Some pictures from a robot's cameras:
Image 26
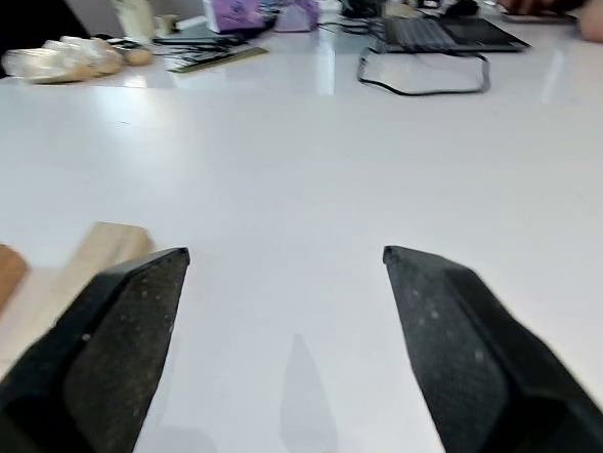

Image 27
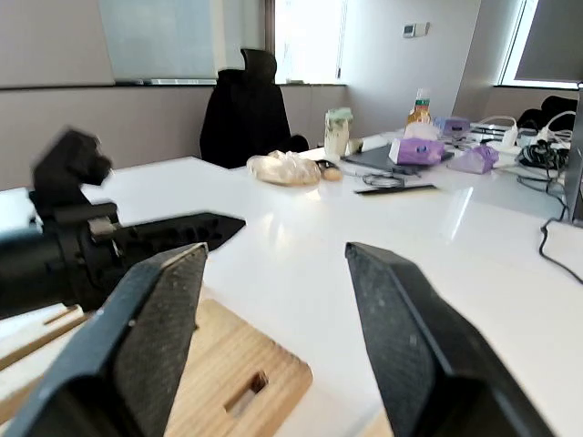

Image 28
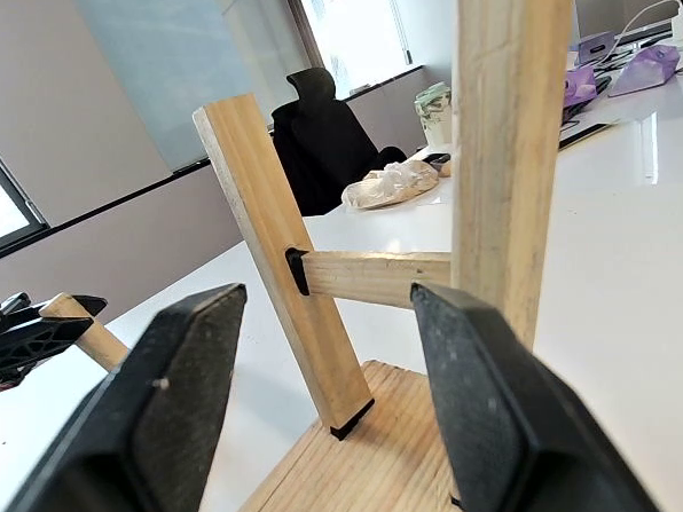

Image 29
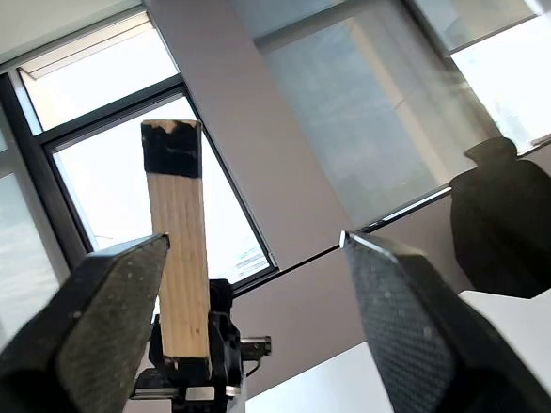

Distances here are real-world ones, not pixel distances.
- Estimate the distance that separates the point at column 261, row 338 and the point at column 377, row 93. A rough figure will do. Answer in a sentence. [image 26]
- The distance of the point at column 261, row 338 from the point at column 377, row 93 is about 0.40 m.
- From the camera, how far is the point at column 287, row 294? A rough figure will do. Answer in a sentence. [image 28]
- The camera sees the point at column 287, row 294 at a depth of 0.20 m.
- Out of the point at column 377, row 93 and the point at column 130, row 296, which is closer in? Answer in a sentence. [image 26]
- Of the point at column 377, row 93 and the point at column 130, row 296, the one in front from the camera's view is the point at column 130, row 296.
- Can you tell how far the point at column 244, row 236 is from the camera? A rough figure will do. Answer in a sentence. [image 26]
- The distance from the camera to the point at column 244, row 236 is 0.22 m.
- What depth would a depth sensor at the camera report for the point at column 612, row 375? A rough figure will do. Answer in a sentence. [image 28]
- Looking through the camera, the point at column 612, row 375 is about 0.21 m away.
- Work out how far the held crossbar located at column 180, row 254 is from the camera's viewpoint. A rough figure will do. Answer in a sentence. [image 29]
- Measured from the camera, the held crossbar located at column 180, row 254 is 0.20 m away.
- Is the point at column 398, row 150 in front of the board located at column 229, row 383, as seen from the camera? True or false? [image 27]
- False.
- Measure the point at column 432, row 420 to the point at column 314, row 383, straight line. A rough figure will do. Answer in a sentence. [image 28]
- Going straight from the point at column 432, row 420 to the point at column 314, row 383 covers 0.07 m.
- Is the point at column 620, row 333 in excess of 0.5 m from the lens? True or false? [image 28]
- False.
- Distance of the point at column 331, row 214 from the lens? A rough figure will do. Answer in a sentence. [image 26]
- By my estimate, the point at column 331, row 214 is 0.23 m from the camera.
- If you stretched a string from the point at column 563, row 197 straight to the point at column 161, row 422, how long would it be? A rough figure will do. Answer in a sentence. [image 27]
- The distance of the point at column 563, row 197 from the point at column 161, row 422 is about 0.88 m.
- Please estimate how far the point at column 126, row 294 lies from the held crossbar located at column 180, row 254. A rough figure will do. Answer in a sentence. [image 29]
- The direct distance between the point at column 126, row 294 and the held crossbar located at column 180, row 254 works out to 0.13 m.
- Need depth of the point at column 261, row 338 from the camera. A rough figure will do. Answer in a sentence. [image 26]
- Measured from the camera, the point at column 261, row 338 is 0.15 m away.
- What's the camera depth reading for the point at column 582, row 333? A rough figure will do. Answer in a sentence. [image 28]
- Measured from the camera, the point at column 582, row 333 is 0.24 m away.
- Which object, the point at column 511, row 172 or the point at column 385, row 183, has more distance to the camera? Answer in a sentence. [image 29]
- Between the point at column 511, row 172 and the point at column 385, row 183, the one lying at greater depth is the point at column 385, row 183.
